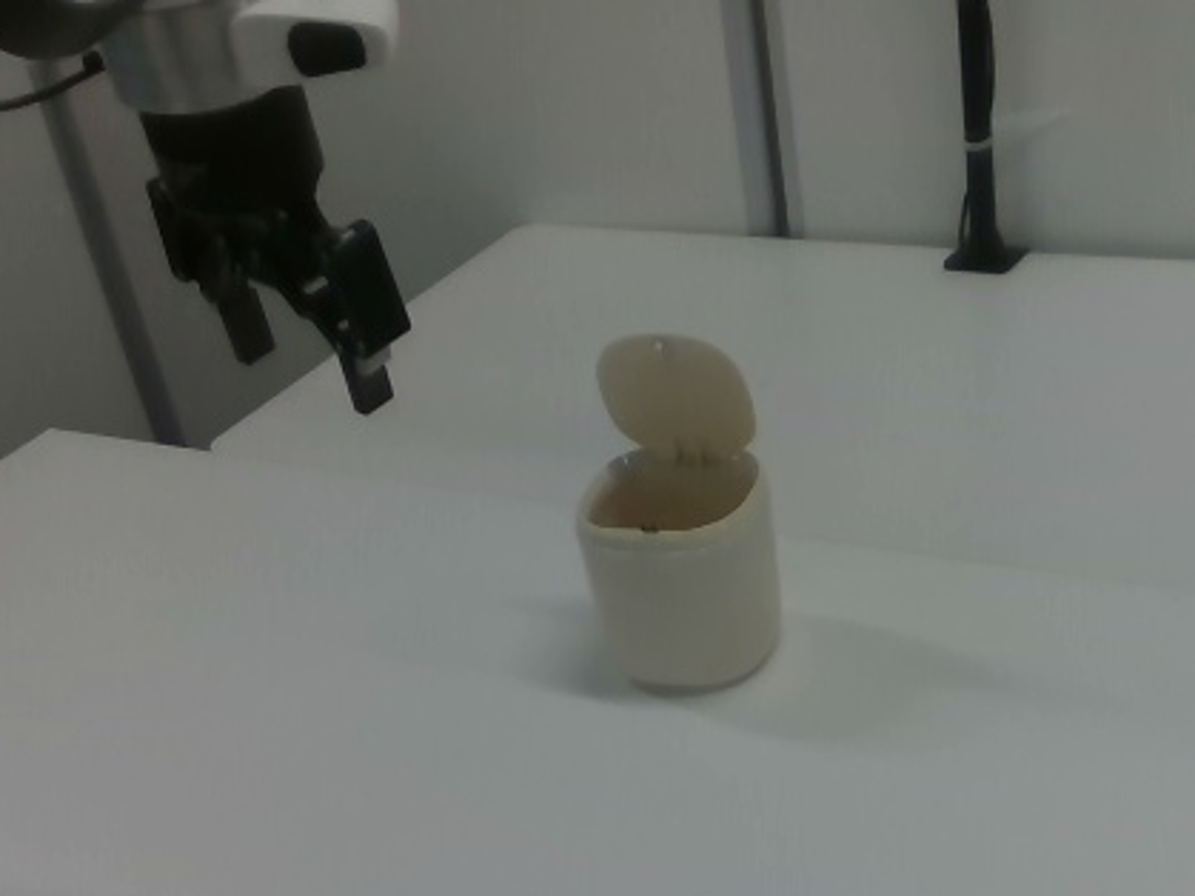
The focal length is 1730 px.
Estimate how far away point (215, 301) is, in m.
0.893
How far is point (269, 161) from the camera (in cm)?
78.8
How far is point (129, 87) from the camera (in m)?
0.756
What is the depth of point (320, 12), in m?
0.749
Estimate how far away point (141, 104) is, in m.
0.760
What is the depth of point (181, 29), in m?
0.732
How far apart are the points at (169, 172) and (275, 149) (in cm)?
5.0
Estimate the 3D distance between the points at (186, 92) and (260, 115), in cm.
3.6
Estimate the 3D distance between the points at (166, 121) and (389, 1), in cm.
11.5
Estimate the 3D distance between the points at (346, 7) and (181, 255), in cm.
19.2
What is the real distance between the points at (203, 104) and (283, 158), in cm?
4.7
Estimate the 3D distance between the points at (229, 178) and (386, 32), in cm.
9.9
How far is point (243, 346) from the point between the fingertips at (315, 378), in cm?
4.5
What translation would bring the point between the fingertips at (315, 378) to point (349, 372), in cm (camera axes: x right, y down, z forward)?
2.9, 0.4, -4.9
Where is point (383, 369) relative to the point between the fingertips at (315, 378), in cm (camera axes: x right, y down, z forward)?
4.4, 0.2, -4.1
